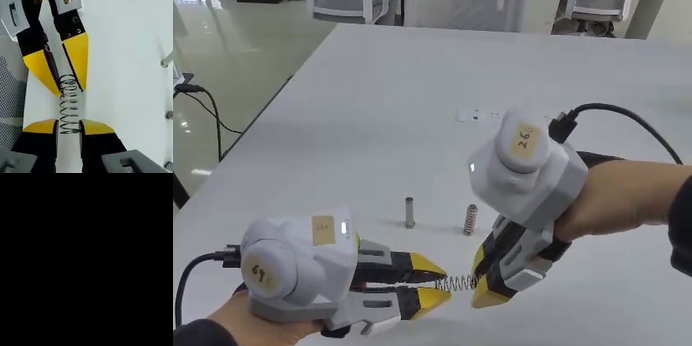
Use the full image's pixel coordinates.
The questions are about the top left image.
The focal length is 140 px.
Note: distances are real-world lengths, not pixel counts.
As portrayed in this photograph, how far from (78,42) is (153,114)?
17.4 cm

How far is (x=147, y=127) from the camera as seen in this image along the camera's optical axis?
199 millimetres

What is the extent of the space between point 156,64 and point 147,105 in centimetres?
7.9

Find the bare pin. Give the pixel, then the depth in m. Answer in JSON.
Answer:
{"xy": [170, 56], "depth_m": 0.198}

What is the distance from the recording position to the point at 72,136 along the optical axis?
19.9 centimetres

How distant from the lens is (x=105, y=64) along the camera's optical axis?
0.23 m

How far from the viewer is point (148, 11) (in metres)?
0.27

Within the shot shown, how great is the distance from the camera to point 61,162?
0.18 metres

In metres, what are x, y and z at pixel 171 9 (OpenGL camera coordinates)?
(0.241, 0.189, -0.272)

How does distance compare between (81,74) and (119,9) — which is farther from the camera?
(119,9)

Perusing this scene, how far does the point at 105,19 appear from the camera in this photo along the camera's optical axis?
26.6cm

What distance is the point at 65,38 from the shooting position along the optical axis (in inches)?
4.36

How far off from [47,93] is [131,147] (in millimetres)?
165

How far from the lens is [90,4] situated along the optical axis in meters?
0.28

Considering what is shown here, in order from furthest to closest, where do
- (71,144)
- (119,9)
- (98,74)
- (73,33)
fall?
(119,9) > (98,74) > (71,144) > (73,33)

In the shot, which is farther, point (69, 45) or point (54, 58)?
point (54, 58)

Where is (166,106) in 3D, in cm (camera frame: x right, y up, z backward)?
(13.9, -3.9, -20.7)

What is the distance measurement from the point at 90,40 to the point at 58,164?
224 millimetres
